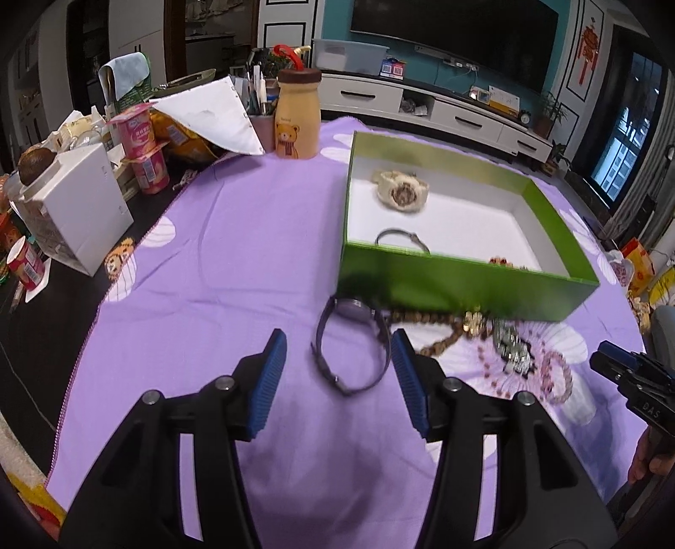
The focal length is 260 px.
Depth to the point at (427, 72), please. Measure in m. The camera is 1.523 metres from the point at (427, 72).
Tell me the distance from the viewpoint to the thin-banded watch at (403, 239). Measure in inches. Maybe 10.8 inches.
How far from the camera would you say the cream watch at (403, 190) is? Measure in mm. It's roughly 289 millimetres from the lens.
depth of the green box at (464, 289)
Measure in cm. The depth is 18.4 centimetres.
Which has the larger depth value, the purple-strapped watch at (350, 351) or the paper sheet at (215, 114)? The paper sheet is deeper.
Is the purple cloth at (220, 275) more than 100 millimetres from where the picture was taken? Yes
